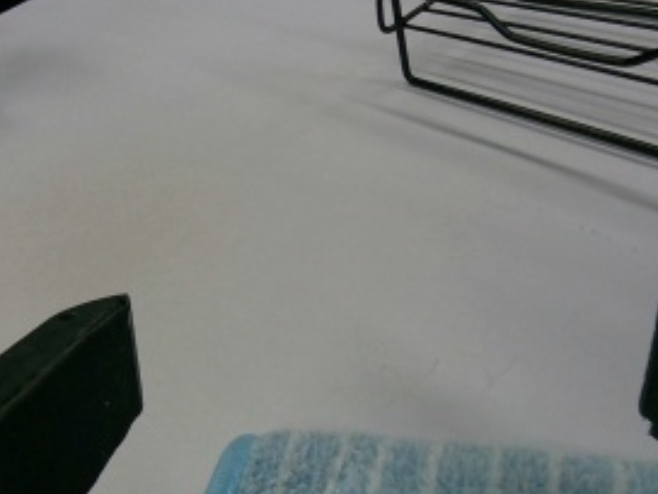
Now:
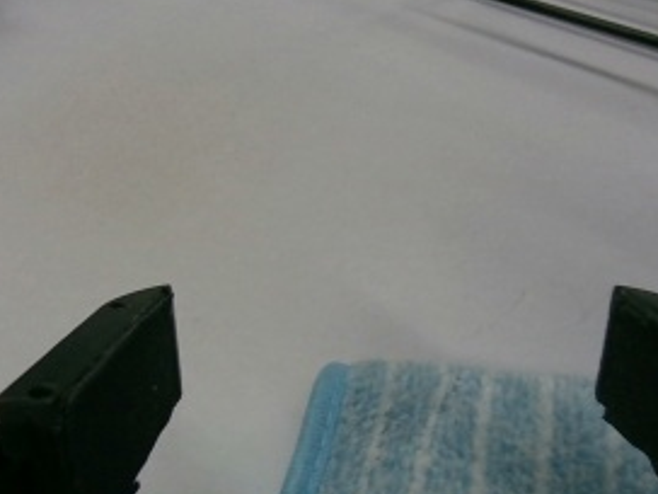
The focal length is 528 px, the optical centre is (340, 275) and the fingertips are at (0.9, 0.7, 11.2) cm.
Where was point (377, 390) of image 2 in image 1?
[276, 460]
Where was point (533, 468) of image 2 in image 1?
out of view
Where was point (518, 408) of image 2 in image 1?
[406, 475]
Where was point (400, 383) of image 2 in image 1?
[299, 454]
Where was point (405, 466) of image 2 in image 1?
out of view
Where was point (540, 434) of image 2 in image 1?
out of view
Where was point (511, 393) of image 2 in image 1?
[401, 461]
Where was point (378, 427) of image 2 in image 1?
out of view
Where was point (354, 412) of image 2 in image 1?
[253, 483]
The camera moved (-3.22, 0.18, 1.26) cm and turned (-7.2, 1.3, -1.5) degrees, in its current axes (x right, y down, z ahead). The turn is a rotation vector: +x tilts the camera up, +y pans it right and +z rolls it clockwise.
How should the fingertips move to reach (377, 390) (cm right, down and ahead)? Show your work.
Same point in image 1: (276, 460)
Lens distortion: small
Corrected for the turn = (276, 460) rotated by (7.2, -1.3, 1.5) degrees = (262, 387)
Parallax in x = 262 − 377 = -115 px
Pixels from centre = 262 − 340 = -78 px
Depth = (focal length × move right − pixels from centre × move ahead) / parallax = (528 × (-3.22) − (-78) × 1.26) / (-115) = (-1700.16 − (-98.28)) / (-115) = -1601.88 / (-115) = 13.9 cm
Right of the camera = (x − centre x) × depth / focal length = (377 − 340) × 13.9 / 528 = 1.0 cm
Down from the camera = (y − centre y) × depth / focal length = (390 − 275) × 13.9 / 528 = 3.0 cm
Offset = (right, down, depth) − fingertips = (1.0, 3.0, 13.9) − (0.9, 0.7, 11.2) = (0.1, 2.3, 2.7) cm
Between the fingers? no
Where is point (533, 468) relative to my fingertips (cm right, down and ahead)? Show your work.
Same point in image 1: out of view, so can't triangulate
Depth ≈ 12.5 cm
Right of the camera = (x − centre x) × depth / focal length = (533 − 340) × 12.5 / 528 = 4.6 cm
Down from the camera = (y − centre y) × depth / focal length = (468 − 275) × 12.5 / 528 = 4.6 cm
Offset = (right, down, depth) − fingertips = (4.6, 4.6, 12.5) − (0.9, 0.7, 11.2) = (3.7, 3.9, 1.3) cm
Between the fingers? no
